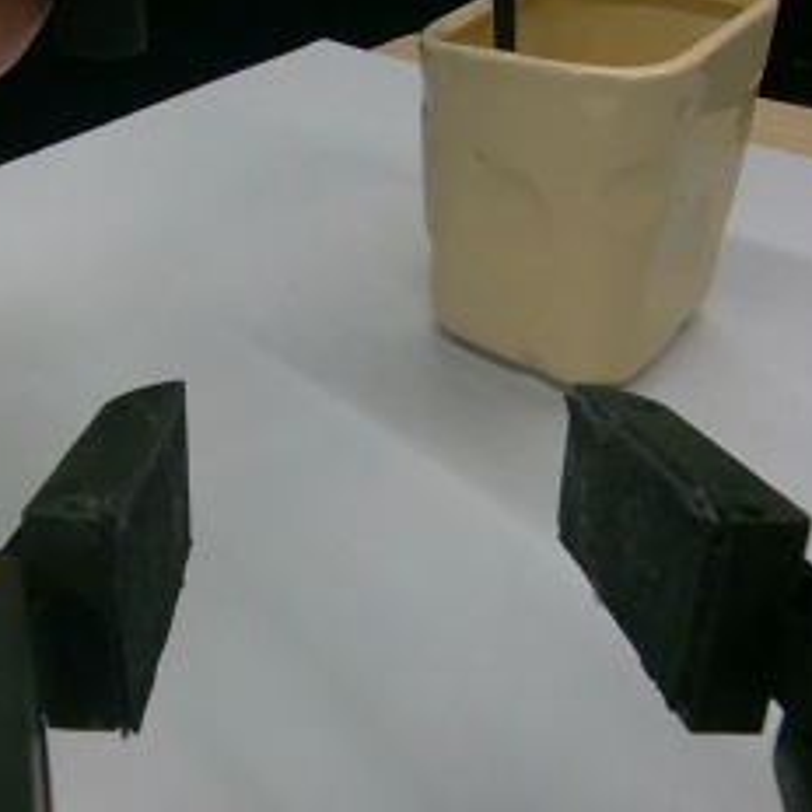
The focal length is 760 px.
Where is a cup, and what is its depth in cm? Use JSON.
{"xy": [586, 124], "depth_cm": 19.3}
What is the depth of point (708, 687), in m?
0.074
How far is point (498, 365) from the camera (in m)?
0.273
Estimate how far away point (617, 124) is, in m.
0.189
